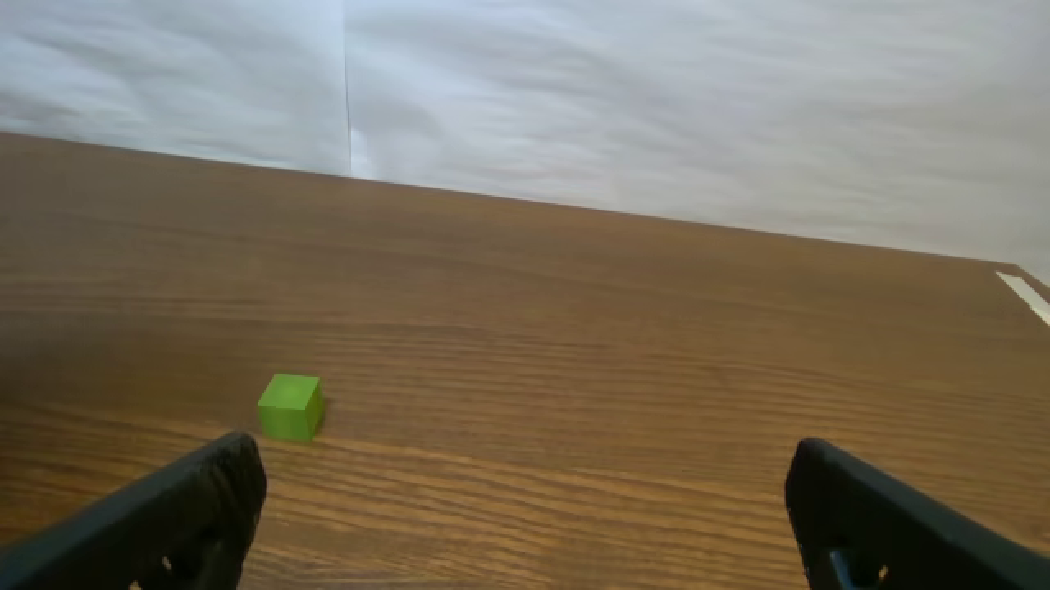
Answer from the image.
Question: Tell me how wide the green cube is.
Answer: 1.3 in

